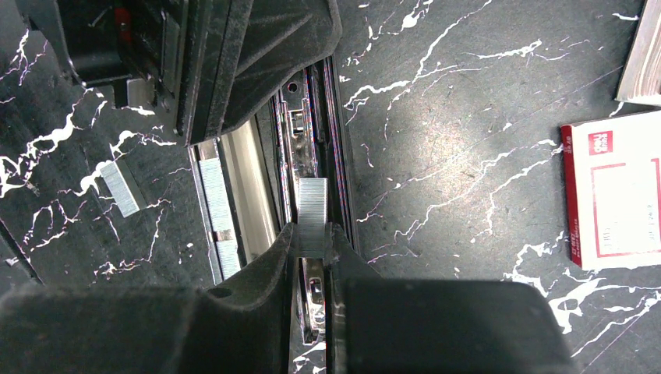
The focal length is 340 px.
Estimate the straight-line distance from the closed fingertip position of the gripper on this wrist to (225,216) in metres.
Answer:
0.046

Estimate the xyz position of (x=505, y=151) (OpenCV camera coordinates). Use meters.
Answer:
(0.085, -0.019, 0.164)

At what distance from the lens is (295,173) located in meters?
0.164

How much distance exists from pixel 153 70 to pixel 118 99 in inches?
0.45

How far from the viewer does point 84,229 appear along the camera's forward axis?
0.701 ft

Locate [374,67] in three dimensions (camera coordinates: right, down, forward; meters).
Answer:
(0.022, -0.061, 0.168)

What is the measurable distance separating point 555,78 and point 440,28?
58mm

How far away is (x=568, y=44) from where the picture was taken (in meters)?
0.152

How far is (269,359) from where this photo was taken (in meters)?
0.069

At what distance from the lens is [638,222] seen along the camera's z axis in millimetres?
149

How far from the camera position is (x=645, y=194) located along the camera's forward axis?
0.147 m

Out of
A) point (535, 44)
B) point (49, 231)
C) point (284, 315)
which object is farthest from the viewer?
point (49, 231)

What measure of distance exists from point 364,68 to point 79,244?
0.209m

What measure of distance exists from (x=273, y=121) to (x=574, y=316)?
183 mm

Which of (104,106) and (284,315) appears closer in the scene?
(284,315)

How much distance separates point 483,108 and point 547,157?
38mm

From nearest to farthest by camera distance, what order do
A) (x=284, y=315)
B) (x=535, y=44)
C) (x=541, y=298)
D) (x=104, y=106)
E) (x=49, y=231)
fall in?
(x=541, y=298)
(x=284, y=315)
(x=535, y=44)
(x=104, y=106)
(x=49, y=231)

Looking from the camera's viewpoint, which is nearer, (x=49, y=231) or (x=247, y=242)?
(x=247, y=242)

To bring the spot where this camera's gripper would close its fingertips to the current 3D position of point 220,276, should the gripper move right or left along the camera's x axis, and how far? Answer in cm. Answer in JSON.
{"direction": "left", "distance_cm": 4.8}

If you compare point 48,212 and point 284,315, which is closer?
point 284,315

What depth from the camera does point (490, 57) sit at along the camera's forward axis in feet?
0.519

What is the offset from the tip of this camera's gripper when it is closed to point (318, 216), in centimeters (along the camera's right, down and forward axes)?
(0.2, -0.7, -0.4)

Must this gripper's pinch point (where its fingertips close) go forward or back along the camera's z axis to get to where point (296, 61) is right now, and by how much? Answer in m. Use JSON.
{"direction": "back", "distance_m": 0.021}

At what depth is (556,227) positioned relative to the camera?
6.52 inches

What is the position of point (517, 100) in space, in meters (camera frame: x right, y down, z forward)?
(0.088, -0.043, 0.159)

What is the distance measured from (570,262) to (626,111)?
0.247 ft

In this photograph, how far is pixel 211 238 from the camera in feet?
0.545
